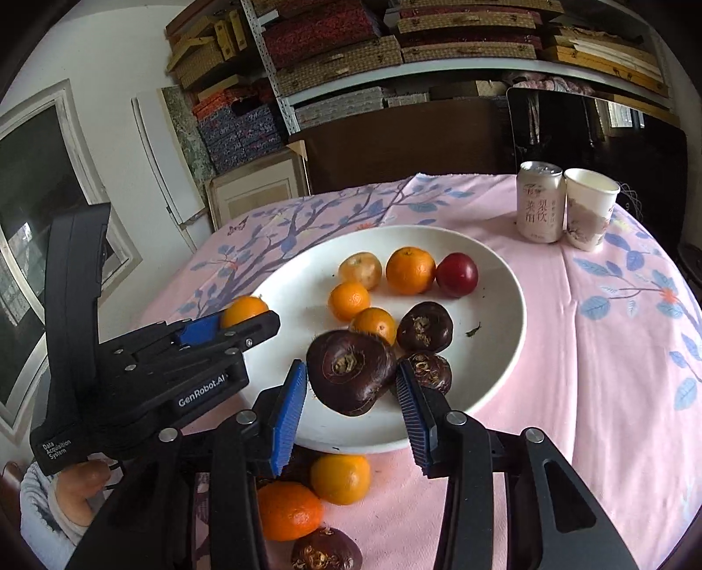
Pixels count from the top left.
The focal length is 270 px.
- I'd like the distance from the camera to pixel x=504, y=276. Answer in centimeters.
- The depth is 20.5 cm.
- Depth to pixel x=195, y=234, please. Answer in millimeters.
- Its depth is about 1309 mm.
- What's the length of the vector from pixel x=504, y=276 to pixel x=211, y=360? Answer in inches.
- That's roughly 8.7 in.
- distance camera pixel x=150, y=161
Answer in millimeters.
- Roughly 947 mm.
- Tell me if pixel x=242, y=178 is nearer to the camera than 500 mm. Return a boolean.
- False
